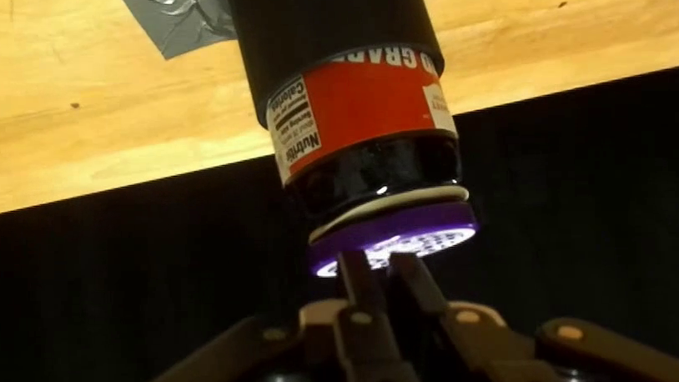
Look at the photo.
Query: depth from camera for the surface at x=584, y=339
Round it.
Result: The camera is separated from the surface at x=584, y=339 by 0.12 m.
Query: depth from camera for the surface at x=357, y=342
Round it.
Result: The camera is separated from the surface at x=357, y=342 by 0.12 m.
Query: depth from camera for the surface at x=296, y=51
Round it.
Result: The camera is separated from the surface at x=296, y=51 by 0.22 m.
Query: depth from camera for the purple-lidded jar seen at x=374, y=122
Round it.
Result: The camera is separated from the purple-lidded jar seen at x=374, y=122 by 0.22 m.
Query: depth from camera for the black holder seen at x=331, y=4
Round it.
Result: The camera is separated from the black holder seen at x=331, y=4 by 0.23 m.
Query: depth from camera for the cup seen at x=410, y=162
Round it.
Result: The camera is separated from the cup seen at x=410, y=162 by 0.22 m.
